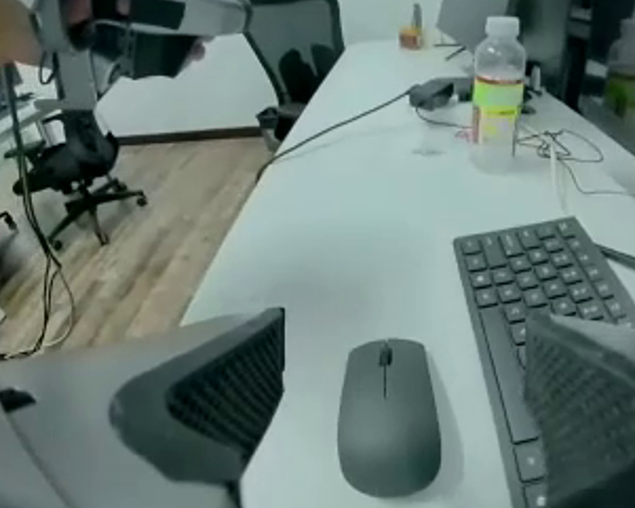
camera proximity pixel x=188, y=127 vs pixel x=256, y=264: pixel x=256, y=264
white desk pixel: x=334, y=192
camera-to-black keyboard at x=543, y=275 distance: 23.1 cm
